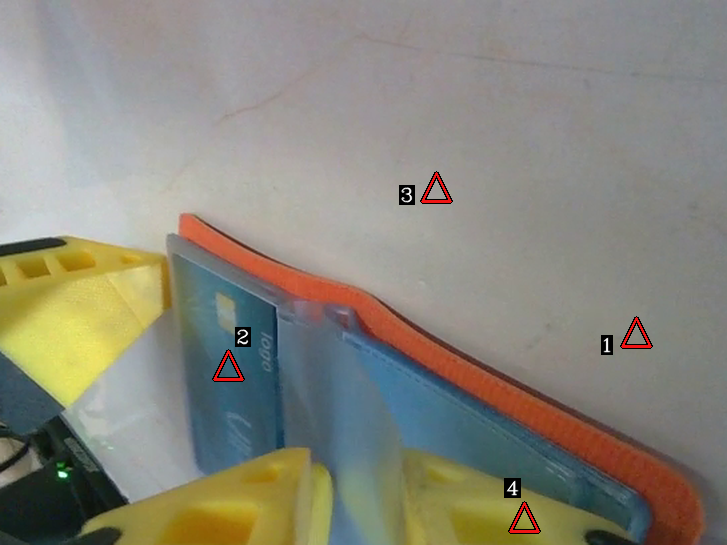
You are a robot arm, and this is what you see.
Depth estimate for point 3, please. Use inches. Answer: 3.7 in
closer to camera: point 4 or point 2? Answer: Point 4
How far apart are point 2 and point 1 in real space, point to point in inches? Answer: 4.1 in
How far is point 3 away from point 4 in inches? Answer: 2.2 in
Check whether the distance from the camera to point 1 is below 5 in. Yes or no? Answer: Yes
